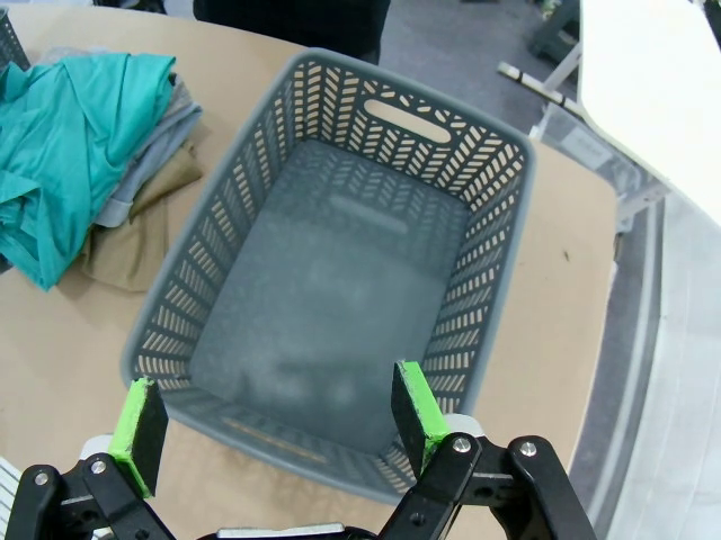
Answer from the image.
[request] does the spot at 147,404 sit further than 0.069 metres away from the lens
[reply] yes
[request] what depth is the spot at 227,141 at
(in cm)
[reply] 42.3 centimetres
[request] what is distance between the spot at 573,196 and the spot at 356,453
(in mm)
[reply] 401 millimetres
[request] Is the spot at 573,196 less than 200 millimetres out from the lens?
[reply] no
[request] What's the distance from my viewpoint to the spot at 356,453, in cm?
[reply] 34.0 centimetres
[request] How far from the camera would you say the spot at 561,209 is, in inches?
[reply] 17.9 inches
